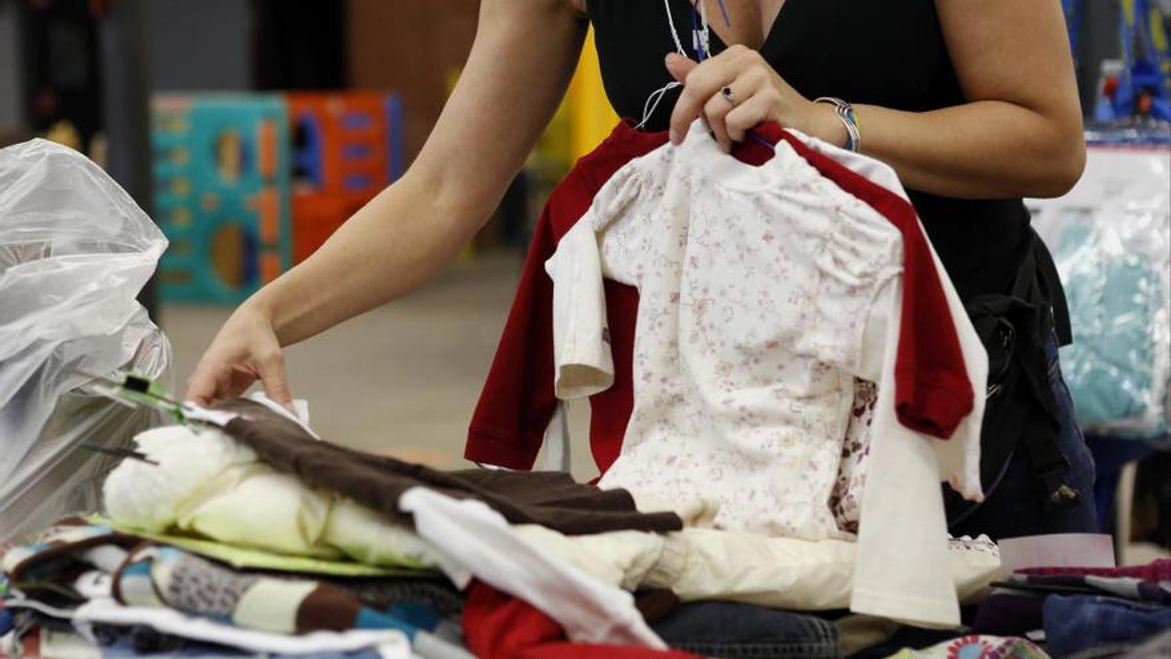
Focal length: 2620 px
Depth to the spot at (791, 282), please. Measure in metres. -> ~1.83 meters
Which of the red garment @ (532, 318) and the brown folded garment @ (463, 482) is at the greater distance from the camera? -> the red garment
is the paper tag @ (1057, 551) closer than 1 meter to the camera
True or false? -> false
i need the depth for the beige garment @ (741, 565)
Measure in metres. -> ~1.72 meters
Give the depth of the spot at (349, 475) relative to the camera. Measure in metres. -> ~1.62 meters
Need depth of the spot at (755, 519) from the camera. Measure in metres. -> ~1.81 meters
